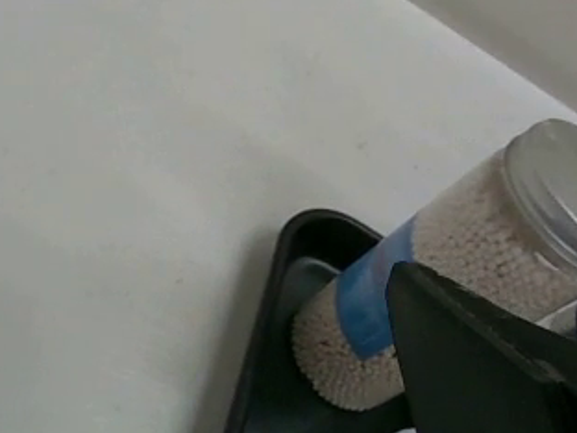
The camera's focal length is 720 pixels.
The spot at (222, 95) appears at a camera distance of 16.4 in.
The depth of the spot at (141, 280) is 12.5 in.
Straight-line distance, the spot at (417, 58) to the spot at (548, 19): 6.2 in.
